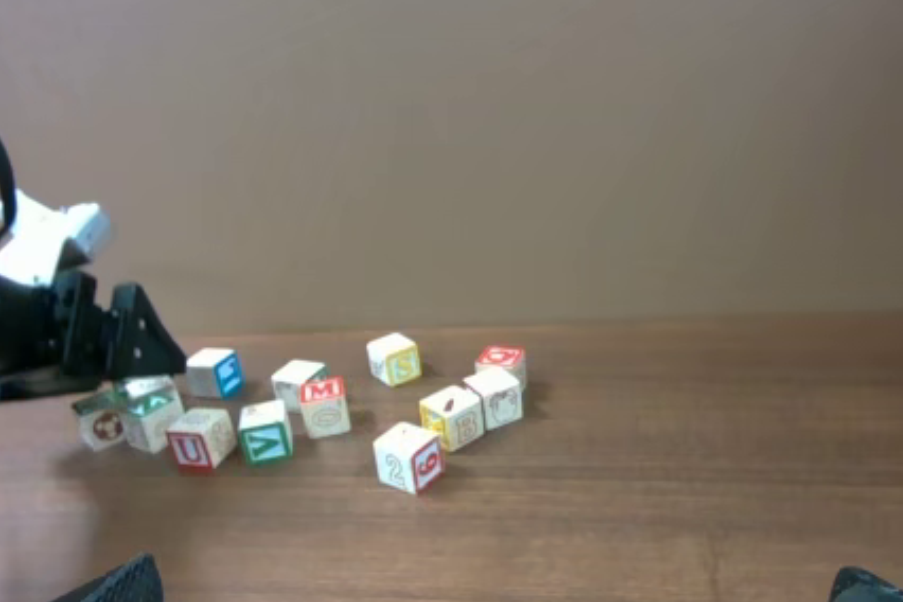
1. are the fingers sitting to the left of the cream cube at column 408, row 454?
nope
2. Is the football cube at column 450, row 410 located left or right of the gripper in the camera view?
left
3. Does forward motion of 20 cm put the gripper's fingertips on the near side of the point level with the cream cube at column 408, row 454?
yep
